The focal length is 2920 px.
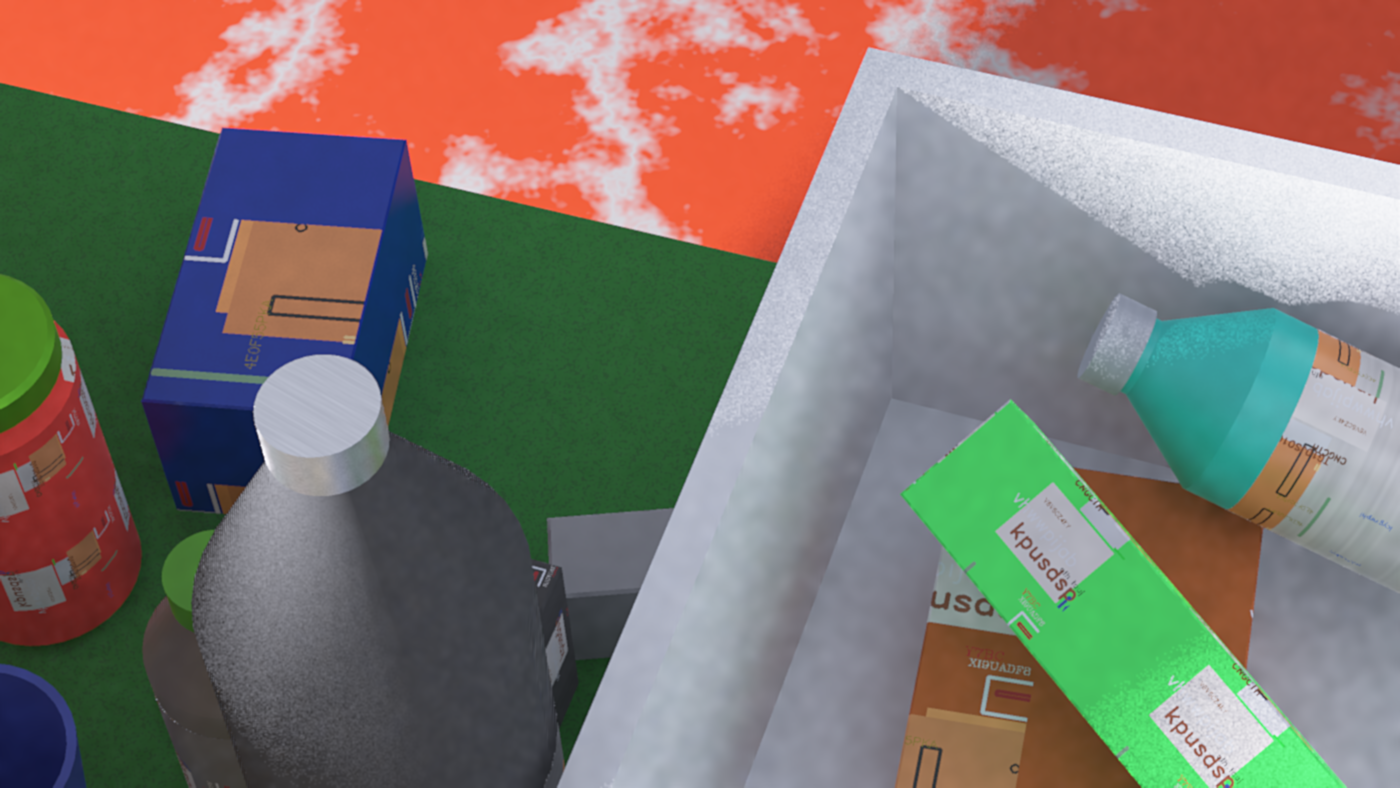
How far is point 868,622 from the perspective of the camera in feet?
3.30

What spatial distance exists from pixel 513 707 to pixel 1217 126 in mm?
311

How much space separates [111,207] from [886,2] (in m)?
1.06

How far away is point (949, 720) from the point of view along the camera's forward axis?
35.75 inches

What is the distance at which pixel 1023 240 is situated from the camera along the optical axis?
96.7cm

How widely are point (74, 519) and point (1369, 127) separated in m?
1.27

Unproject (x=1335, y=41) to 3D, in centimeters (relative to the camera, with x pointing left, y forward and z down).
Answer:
(-45.1, 207.0, -25.0)

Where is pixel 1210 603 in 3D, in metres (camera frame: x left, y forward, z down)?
(-0.163, 0.929, 0.067)

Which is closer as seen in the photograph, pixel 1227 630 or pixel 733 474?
pixel 733 474

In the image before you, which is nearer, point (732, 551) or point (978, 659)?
point (732, 551)

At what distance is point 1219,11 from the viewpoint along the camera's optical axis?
82.37 inches

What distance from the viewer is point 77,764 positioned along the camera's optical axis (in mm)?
900

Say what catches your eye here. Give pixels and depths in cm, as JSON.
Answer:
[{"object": "box", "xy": [280, 293], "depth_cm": 102.1}]

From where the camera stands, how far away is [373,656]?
71.4cm

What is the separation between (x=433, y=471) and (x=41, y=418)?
9.89 inches

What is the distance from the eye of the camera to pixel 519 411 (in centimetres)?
107.0

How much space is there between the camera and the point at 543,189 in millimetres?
2019

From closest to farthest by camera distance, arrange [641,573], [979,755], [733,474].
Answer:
[733,474] < [979,755] < [641,573]
